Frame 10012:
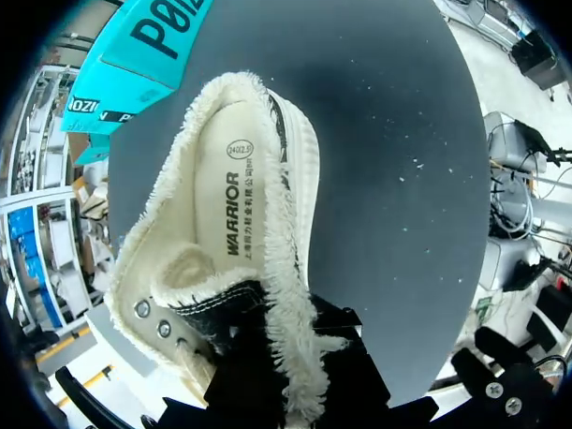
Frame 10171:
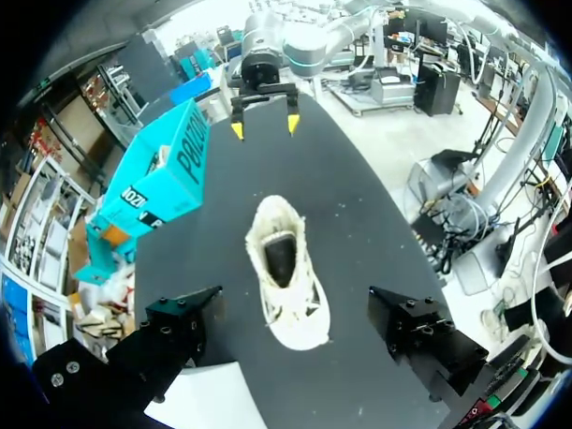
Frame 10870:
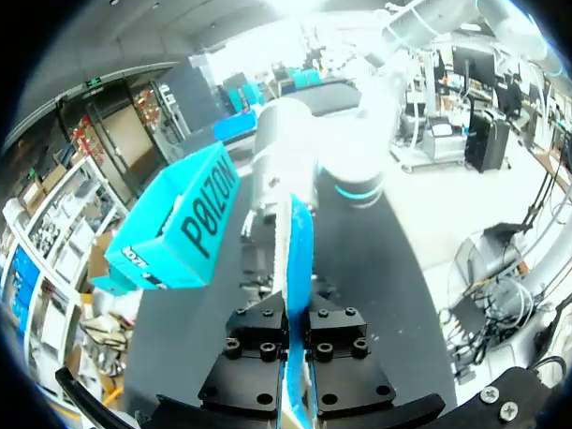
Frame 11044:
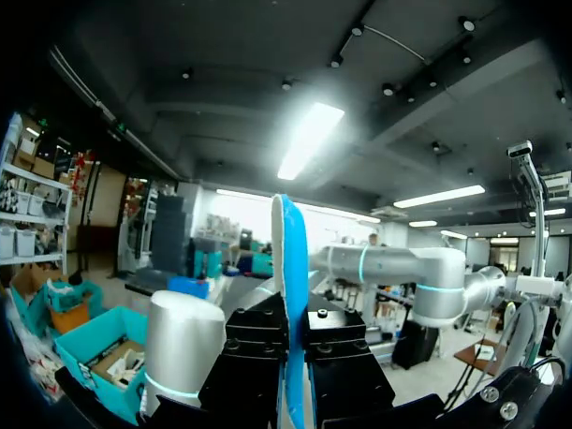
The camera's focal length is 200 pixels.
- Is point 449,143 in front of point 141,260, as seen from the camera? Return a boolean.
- True
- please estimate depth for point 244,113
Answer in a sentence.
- Relative to the camera, point 244,113 sits at a depth of 244.2 centimetres.
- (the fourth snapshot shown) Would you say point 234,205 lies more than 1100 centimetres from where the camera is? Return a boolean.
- False
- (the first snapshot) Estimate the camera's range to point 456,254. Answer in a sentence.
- The distance from the camera to point 456,254 is 15.0 centimetres.
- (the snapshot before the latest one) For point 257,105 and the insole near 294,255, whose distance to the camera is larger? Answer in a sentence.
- Of the pair point 257,105 and the insole near 294,255, the one farther out is point 257,105.
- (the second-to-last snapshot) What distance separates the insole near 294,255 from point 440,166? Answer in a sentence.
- The vector from the insole near 294,255 to point 440,166 has a length of 205.5 centimetres.
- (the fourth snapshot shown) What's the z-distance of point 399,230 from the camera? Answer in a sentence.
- Measured from the camera, point 399,230 is 522.7 centimetres away.
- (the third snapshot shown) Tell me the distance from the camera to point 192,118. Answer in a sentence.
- The range from the camera to point 192,118 is 141.1 centimetres.
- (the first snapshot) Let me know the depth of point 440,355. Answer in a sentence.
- From the lens, point 440,355 is about 15.8 centimetres away.
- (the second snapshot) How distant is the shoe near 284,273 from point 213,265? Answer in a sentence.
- The vector from point 213,265 to the shoe near 284,273 has a length of 18.5 centimetres.
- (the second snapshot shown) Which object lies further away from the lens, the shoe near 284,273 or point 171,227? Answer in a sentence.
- Of the two, the shoe near 284,273 and point 171,227, the farther is point 171,227.
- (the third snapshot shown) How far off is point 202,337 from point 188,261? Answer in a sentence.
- The vector from point 188,261 to point 202,337 has a length of 15.1 centimetres.
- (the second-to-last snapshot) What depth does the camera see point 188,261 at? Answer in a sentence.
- The z-distance from the camera to point 188,261 is 34.5 centimetres.
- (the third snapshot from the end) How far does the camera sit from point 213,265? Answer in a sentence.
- Measured from the camera, point 213,265 is 38.0 centimetres away.
